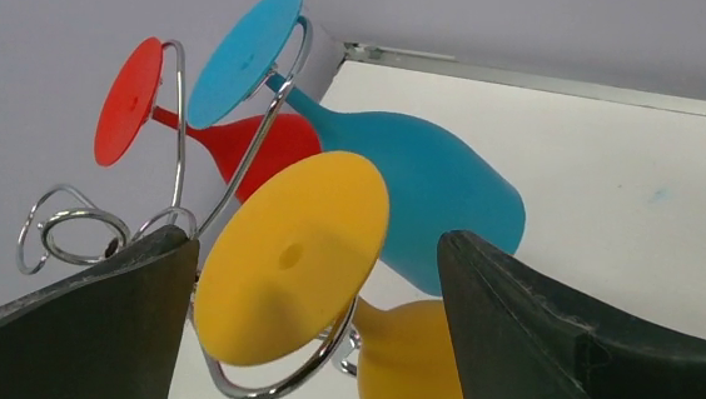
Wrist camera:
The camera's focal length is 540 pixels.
- Is it the point at (572,312) or the point at (102,88) that's closer to the camera?
A: the point at (572,312)
B: the point at (102,88)
- A
- Is the point at (336,69) nearer to the camera than the point at (326,214), or the other way round?
A: the point at (336,69)
B: the point at (326,214)
- B
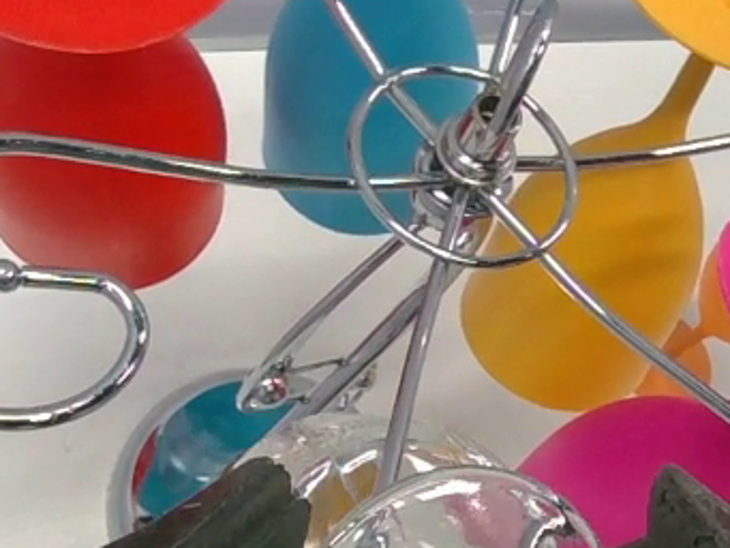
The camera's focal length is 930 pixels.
- Is it the point at (236,11) or the point at (116,99) that's closer to the camera?
A: the point at (236,11)
B: the point at (116,99)
- B
- Is the point at (18,495) nearer to the camera than the point at (266,332), or the other way round?
A: the point at (18,495)
B: the point at (266,332)
- A
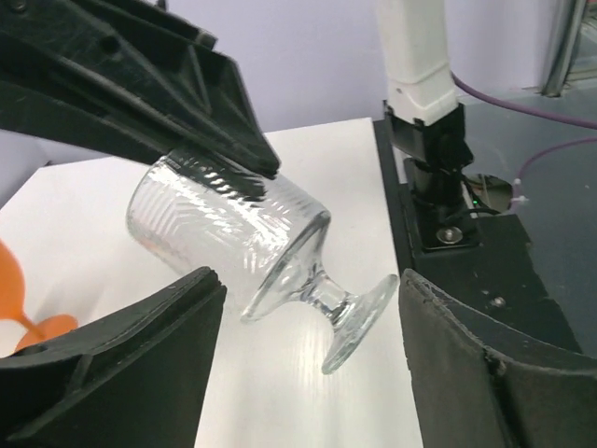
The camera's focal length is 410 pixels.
- Is it the point at (201,318) or the point at (43,53) that's closer to the camera?
A: the point at (201,318)
B: the point at (43,53)
- A
- Is the point at (296,343) nearer to the camera than the point at (417,372), or the other way round?
A: the point at (417,372)
B: the point at (296,343)
- A
